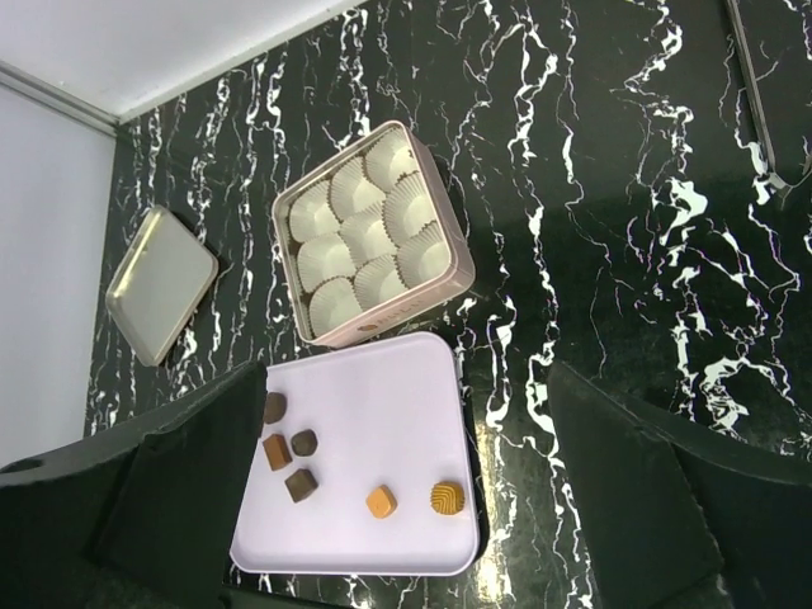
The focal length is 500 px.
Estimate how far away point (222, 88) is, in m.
0.743
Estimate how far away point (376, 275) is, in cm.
51.9
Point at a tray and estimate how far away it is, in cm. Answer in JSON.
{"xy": [382, 406], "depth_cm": 50.7}
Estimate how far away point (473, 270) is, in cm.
48.5
